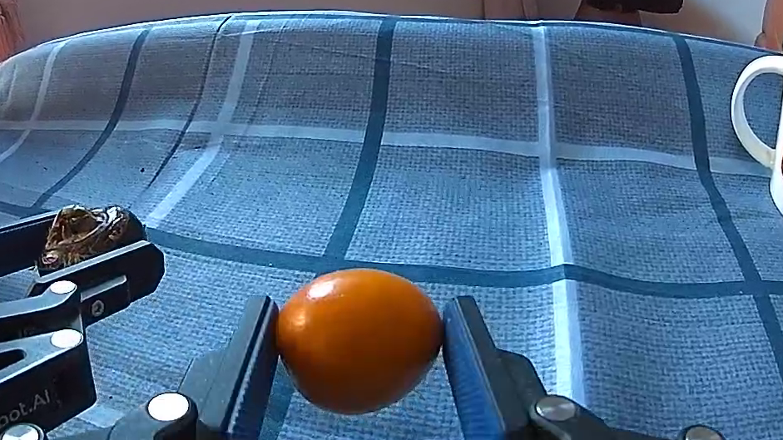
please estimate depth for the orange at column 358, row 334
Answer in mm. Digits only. 104
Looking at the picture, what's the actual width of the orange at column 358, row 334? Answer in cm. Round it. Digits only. 4
